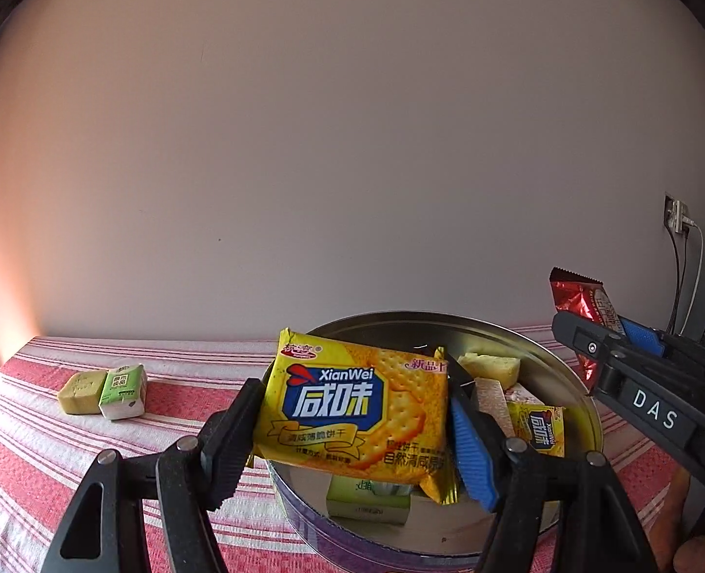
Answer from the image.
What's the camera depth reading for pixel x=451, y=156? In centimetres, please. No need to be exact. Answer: 33 centimeters
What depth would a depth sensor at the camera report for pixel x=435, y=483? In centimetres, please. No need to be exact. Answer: 8 centimeters
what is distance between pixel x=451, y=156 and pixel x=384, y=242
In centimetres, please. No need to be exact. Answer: 14 centimeters
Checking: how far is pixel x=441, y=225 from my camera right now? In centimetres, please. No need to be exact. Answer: 36 centimeters
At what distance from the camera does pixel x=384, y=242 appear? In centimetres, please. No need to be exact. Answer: 36 centimeters
